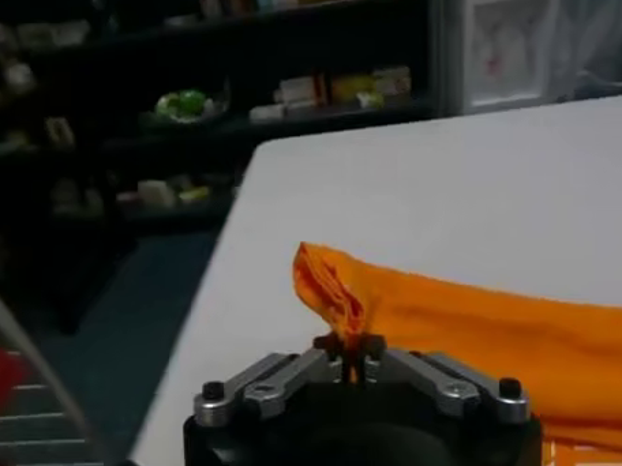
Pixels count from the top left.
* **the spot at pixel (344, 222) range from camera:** 44.9 centimeters
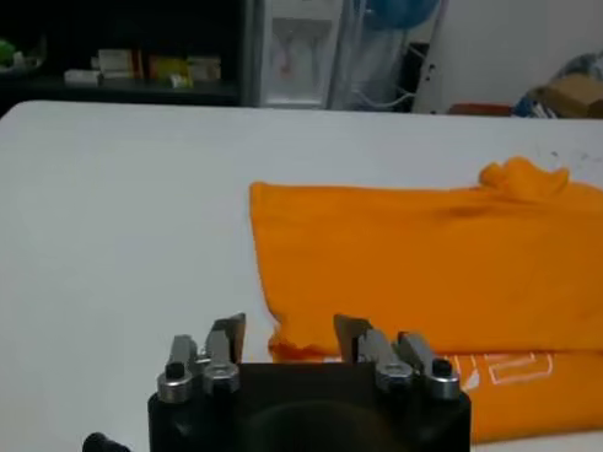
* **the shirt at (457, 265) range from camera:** 41.8 centimeters
